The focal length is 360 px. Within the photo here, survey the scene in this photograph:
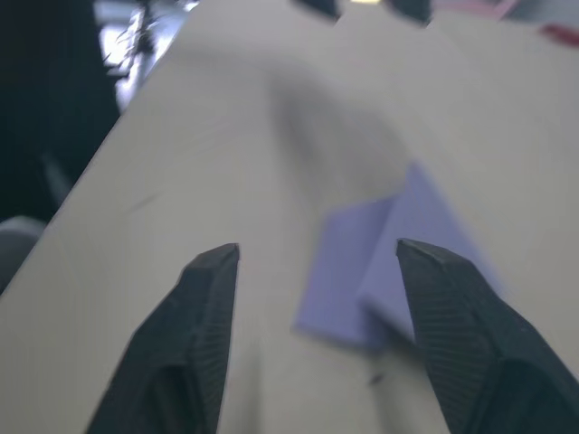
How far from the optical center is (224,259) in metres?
0.083

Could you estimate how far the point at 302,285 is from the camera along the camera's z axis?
7.14 inches

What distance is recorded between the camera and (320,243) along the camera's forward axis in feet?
0.653

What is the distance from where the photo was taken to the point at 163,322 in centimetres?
6.4

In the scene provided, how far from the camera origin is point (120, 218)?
0.195 metres

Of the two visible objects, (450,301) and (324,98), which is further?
(324,98)

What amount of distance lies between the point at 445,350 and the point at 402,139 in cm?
24.9

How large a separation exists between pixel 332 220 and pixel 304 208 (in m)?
0.020

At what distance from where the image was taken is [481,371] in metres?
0.061

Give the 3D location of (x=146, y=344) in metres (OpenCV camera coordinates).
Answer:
(-0.025, 0.022, 0.060)

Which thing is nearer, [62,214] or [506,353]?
[506,353]

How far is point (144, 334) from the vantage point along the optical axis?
0.062 meters

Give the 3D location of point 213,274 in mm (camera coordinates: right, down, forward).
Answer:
(-16, 13, 75)

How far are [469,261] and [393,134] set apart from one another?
241 mm

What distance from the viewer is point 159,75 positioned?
307 millimetres

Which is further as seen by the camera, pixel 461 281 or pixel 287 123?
pixel 287 123

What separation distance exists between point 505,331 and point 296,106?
0.889 ft
